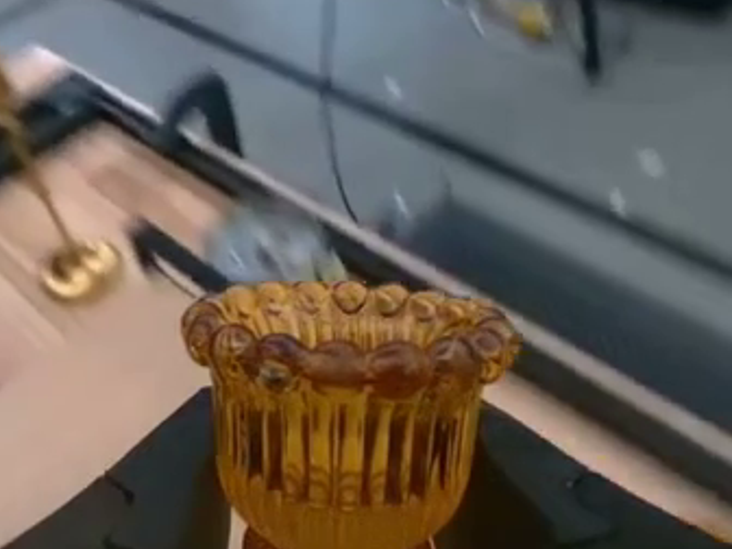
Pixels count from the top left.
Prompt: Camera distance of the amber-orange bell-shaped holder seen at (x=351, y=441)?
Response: 7.9 centimetres

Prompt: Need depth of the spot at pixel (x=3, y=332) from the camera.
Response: 50.3 centimetres

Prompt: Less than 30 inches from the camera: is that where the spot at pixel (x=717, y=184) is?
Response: no

